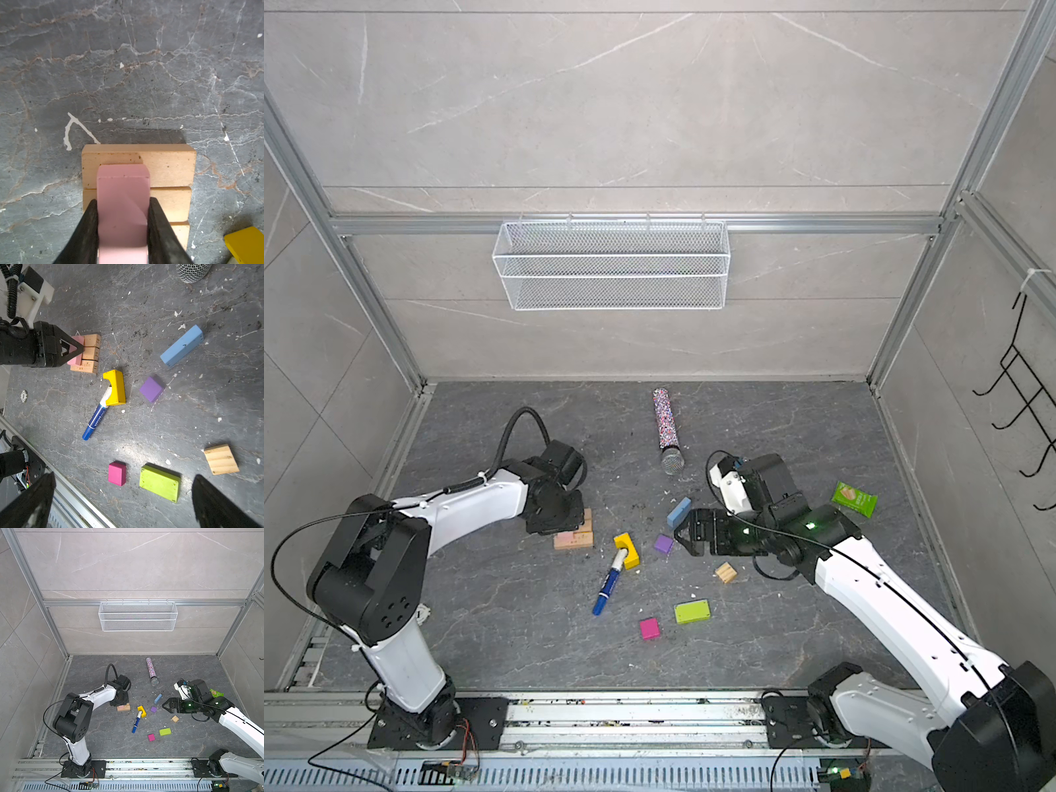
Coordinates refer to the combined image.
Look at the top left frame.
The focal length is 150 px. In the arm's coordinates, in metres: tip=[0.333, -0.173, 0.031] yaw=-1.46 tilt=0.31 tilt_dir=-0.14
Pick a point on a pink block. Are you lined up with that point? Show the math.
Pink block: at (123, 182)
Where the gripper would land: (122, 210)
Offset right in the image ≈ 0.000 m
Offset up in the image ≈ 0.023 m
Image right, in the arm's axes = (cos(yaw), sin(yaw)) = (cos(-1.46), sin(-1.46)) = (0.111, -0.994)
Image up, in the arm's axes = (-sin(yaw), cos(yaw)) = (0.994, 0.111)
Move = offset right × image right + offset up × image up = 0.000 × (0.111, -0.994) + 0.023 × (0.994, 0.111) = (0.023, 0.003) m
Goal = tip + move = (0.333, -0.173) + (0.023, 0.003) = (0.356, -0.170) m
Distance to move = √(0.023² + 0.003²) = 0.023 m
Lined up (within 0.02 m)? 0.023 ≥ 0.02, so no
